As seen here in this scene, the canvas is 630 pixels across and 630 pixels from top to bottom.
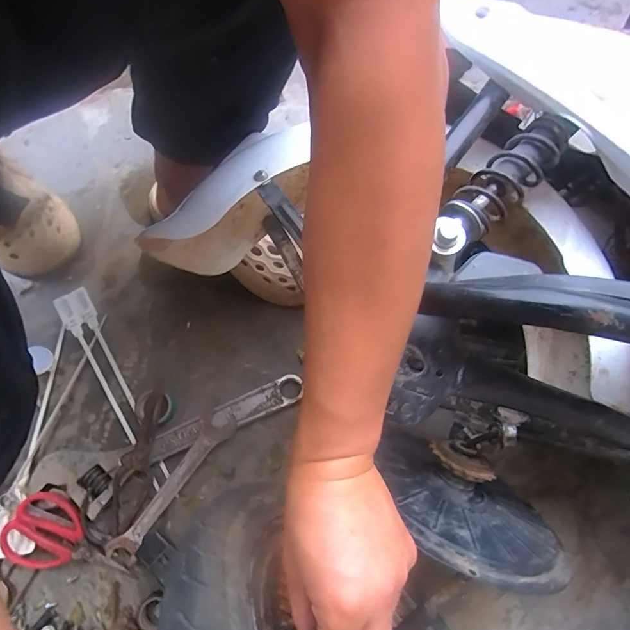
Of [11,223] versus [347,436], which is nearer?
[347,436]

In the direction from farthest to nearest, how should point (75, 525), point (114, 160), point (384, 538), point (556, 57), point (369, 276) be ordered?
point (114, 160)
point (75, 525)
point (556, 57)
point (384, 538)
point (369, 276)

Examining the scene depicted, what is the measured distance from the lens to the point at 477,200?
33.6 centimetres

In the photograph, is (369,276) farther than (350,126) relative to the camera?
Yes

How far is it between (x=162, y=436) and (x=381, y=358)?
1.279ft

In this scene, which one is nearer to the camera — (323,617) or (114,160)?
(323,617)

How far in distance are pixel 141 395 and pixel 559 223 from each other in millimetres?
520

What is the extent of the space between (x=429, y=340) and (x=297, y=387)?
274 millimetres

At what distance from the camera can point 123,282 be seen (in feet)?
2.012

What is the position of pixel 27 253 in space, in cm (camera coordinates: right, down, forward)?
(-39.3, -8.4, 57.6)

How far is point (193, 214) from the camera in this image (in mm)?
364

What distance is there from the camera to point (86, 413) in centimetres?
55.2

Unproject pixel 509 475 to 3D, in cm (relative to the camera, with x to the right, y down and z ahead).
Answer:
(24.8, 20.5, 53.1)

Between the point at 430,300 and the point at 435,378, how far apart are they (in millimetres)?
67

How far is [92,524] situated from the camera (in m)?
0.500

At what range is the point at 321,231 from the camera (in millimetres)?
229

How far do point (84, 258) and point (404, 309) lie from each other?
555 millimetres

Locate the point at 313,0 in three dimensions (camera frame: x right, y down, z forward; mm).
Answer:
(-1, -133, 184)

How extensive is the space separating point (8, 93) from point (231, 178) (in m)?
0.183

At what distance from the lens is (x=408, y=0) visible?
0.173 metres

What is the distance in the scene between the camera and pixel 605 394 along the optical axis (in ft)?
1.115

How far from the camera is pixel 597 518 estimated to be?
51.3 cm

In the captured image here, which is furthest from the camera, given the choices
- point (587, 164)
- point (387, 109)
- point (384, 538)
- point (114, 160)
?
point (114, 160)
